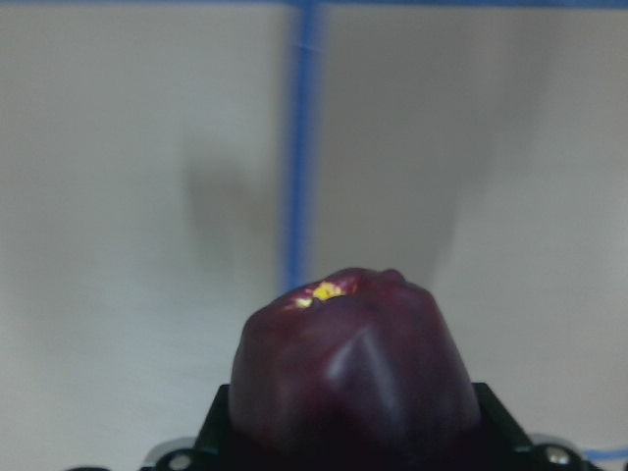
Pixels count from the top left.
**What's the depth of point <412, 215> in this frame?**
205 mm

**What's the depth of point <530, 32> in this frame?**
181 mm

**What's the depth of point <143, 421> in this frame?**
237 mm

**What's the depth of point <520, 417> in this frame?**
247 mm

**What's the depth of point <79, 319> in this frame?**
220 mm

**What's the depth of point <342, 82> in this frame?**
184 mm

